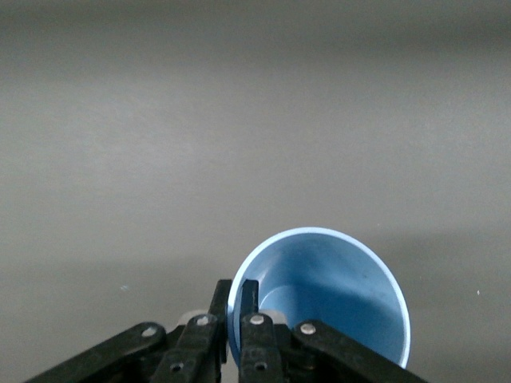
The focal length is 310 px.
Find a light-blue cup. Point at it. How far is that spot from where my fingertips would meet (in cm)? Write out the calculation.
Where the fingertips would meet: at (238, 311), depth ≈ 16.4 cm
Light-blue cup: at (314, 273), depth ≈ 18.8 cm
Ahead = object depth − fingertip depth = 18.8 − 16.4 = 2.4 cm
Right of the fingertips ≈ 4.5 cm
Down from the fingertips ≈ -1.5 cm
Total distance = √(ahead² + right² + down²) = √(2.4² + 4.5² + (-1.5)²) = 5.3 cm
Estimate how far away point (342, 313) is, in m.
0.18
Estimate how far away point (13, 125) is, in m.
0.41
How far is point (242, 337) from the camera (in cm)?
10.7
